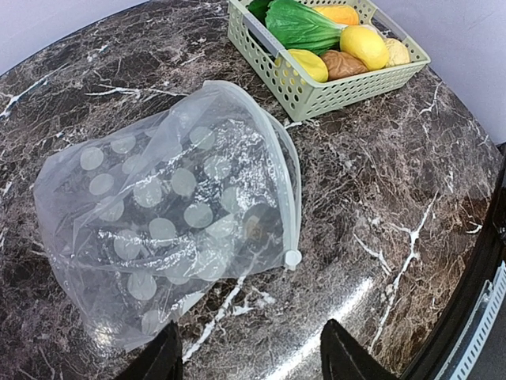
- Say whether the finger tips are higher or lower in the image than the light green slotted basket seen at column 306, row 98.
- In the image, the finger tips appear lower than the light green slotted basket seen at column 306, row 98.
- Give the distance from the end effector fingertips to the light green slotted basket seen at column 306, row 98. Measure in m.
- Distance from the fingertips to the light green slotted basket: 0.261 m.
